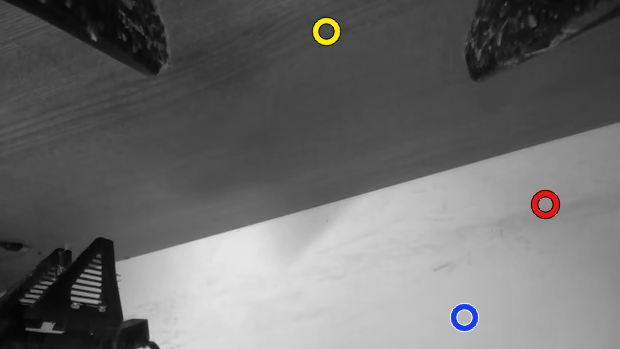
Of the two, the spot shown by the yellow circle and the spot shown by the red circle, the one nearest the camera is the spot shown by the yellow circle.
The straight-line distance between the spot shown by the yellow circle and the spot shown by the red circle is 49.1cm.
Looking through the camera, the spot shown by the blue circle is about 49.8cm away.
